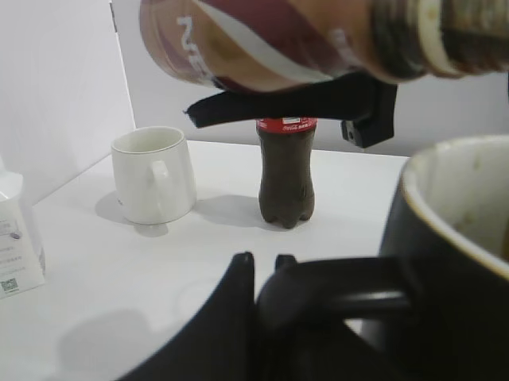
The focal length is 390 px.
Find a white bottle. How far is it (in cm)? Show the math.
Location: (16, 239)
Opposite edges: (22, 176), (22, 292)
Size in the image = 292 - 176 = 116 px
Physical size: about 10.4 cm
Distance = focal length * physical size / size in the image = 390 * 10.4 / 116 = 35.0 cm
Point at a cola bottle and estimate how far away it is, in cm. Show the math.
Location: (285, 170)
Opposite edges: (262, 173), (310, 173)
Size in the image = 310 - 262 = 48 px
Physical size: about 5.2 cm
Distance = focal length * physical size / size in the image = 390 * 5.2 / 48 = 42.2 cm
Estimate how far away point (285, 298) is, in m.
0.07
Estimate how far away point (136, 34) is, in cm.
63.6
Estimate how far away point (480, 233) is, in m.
0.12
